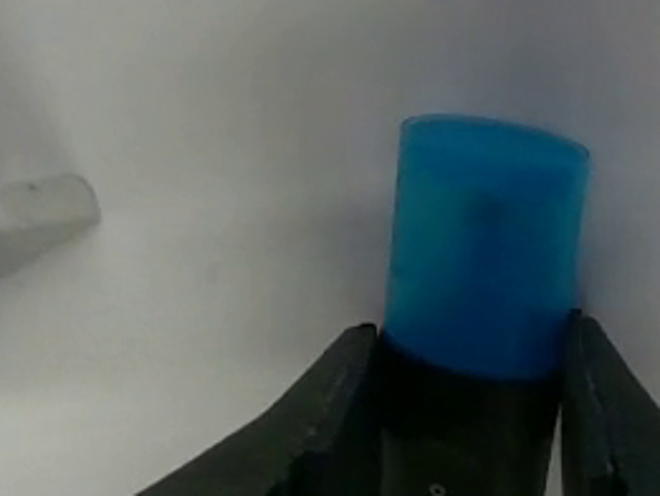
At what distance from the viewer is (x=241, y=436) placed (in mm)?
104

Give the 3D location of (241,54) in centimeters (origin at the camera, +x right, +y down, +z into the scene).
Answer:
(-1.3, -2.9, 15.1)

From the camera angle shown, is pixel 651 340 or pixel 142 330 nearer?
pixel 651 340

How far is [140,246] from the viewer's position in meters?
0.169

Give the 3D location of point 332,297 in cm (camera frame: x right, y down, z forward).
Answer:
(0.1, 0.8, 16.1)

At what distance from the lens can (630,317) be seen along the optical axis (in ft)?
0.475

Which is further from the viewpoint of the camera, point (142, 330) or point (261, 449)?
point (142, 330)

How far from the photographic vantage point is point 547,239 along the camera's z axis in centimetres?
12.7

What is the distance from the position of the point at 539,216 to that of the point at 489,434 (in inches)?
1.20

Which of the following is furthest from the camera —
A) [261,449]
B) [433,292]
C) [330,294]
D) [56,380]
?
[56,380]

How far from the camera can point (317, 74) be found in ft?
0.486

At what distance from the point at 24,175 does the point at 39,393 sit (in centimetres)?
4.0

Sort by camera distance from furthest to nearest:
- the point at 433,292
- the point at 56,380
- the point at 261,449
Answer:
1. the point at 56,380
2. the point at 433,292
3. the point at 261,449

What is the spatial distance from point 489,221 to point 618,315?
0.108 feet

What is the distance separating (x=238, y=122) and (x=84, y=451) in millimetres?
71

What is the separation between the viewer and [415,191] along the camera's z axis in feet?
0.425

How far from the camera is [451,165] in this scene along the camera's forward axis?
125 millimetres

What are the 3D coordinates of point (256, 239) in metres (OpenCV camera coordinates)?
(-0.011, -0.001, 0.161)

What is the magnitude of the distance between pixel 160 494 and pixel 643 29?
0.280 feet

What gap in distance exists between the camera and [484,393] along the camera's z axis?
132mm

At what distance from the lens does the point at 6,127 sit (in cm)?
17.0
